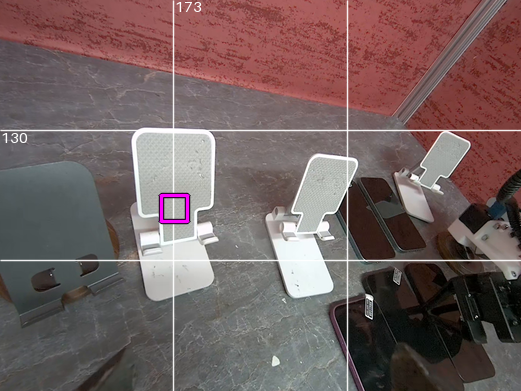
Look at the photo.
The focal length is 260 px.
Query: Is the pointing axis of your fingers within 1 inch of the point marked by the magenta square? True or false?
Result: false
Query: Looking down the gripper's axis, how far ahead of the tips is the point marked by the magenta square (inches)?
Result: 5.7 inches
